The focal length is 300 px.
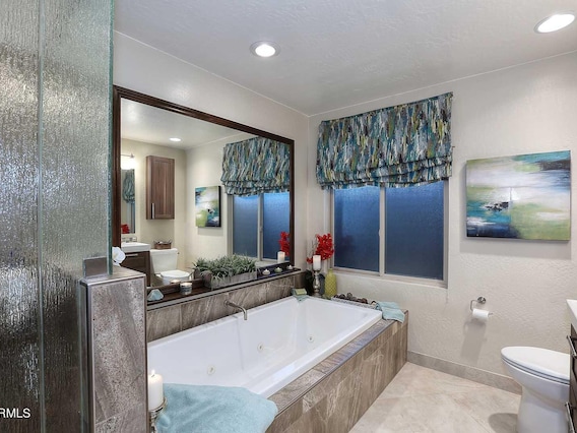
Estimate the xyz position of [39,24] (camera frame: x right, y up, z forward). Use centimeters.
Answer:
(-57, 44, 67)

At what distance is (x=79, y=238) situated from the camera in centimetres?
74

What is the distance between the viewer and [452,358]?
8.72 ft

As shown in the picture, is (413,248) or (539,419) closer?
(539,419)

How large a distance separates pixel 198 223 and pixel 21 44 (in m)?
1.91

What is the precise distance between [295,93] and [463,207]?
1830mm

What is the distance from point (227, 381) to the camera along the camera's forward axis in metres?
2.24

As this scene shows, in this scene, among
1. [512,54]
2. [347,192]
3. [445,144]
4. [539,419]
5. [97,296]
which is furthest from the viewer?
[347,192]

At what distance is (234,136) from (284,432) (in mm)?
2224

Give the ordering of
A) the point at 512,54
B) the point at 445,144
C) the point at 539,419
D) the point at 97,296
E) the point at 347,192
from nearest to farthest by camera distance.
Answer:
the point at 97,296 < the point at 539,419 < the point at 512,54 < the point at 445,144 < the point at 347,192

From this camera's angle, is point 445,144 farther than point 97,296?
Yes

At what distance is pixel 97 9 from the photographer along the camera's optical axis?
0.77 metres

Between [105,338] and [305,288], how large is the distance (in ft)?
8.98

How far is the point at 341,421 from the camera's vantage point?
1.83 meters

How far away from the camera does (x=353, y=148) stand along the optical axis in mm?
3127

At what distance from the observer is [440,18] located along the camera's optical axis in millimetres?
1760

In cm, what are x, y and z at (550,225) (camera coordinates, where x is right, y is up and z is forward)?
(190, -6, 221)

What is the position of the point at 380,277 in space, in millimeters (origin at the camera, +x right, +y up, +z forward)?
(949, -638, 3112)

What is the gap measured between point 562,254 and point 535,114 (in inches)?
41.5

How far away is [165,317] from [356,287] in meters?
1.97

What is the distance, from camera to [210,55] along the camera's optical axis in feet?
7.05

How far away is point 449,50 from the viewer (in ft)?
6.92
